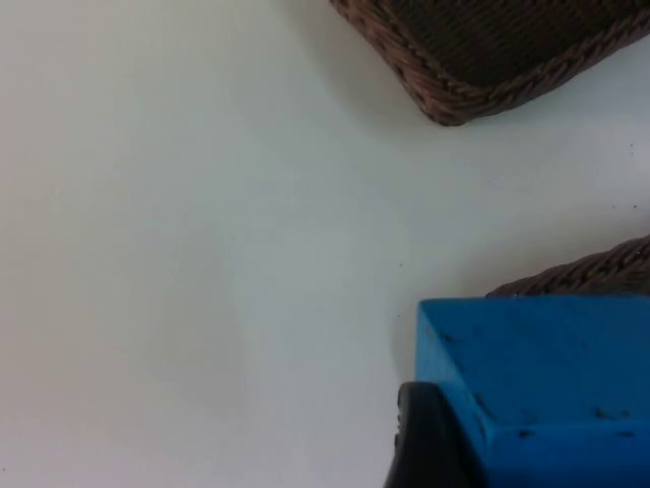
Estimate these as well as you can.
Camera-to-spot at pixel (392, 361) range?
14.2 inches
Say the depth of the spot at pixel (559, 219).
16.1 inches
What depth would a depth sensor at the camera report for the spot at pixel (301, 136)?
15.9 inches
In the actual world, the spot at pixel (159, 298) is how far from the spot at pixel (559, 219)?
10.1 inches
